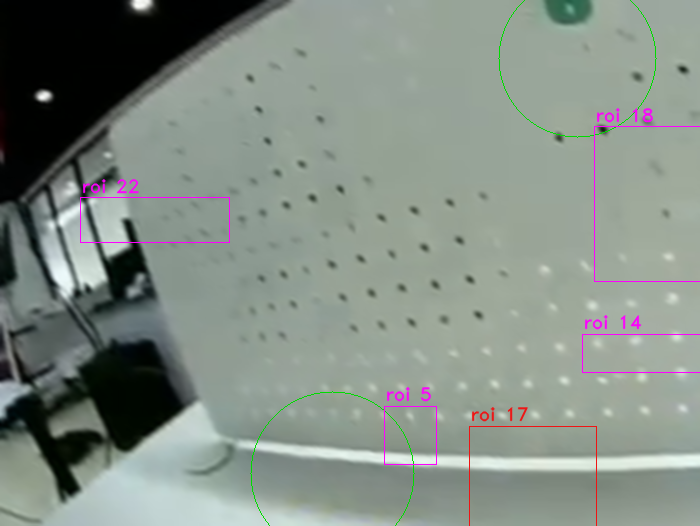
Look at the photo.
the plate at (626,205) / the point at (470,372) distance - 0.5 ft
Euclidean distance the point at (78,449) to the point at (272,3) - 11.4 ft
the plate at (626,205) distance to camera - 0.8 ft
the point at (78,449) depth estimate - 9.1 ft
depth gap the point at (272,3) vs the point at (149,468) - 10.4 ft
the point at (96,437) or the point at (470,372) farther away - the point at (96,437)
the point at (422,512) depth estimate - 1.1 ft
